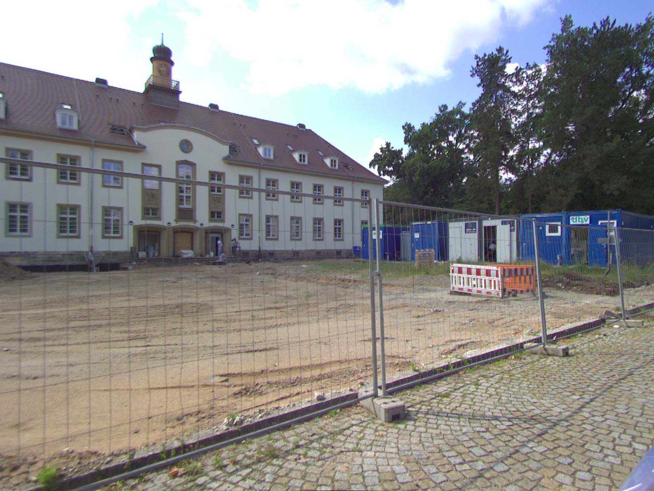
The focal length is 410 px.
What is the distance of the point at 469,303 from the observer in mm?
12477

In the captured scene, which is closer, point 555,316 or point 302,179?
point 555,316

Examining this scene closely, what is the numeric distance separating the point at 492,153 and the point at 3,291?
43.0 meters

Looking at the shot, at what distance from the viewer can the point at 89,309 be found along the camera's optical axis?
12.6 meters

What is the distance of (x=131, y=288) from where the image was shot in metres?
19.4

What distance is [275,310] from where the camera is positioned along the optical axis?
40.7 ft

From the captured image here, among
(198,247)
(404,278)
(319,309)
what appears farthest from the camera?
(198,247)

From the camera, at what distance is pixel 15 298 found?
15.6 m

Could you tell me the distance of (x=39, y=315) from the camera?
38.3 feet

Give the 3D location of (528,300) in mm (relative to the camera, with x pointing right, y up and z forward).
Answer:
(6438, -1682, 12732)

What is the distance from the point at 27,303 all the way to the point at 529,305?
53.6 ft

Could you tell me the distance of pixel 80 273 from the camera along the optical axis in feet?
87.4

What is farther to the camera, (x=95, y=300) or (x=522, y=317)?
(x=95, y=300)

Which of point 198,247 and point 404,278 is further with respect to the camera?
point 198,247

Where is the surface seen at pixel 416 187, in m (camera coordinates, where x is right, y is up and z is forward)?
(16.64, 10.41, 74.40)

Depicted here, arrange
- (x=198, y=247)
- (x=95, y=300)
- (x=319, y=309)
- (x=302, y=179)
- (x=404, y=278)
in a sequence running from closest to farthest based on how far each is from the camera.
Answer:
(x=319, y=309), (x=95, y=300), (x=404, y=278), (x=198, y=247), (x=302, y=179)

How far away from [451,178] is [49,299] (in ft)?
194

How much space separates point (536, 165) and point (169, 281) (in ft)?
124

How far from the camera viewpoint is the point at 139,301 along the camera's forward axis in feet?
47.0

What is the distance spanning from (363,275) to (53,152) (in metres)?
26.0

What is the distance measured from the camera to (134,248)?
33.2 m

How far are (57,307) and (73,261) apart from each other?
22.0 metres

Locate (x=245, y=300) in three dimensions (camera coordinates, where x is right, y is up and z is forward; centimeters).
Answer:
(-289, -188, 1458)
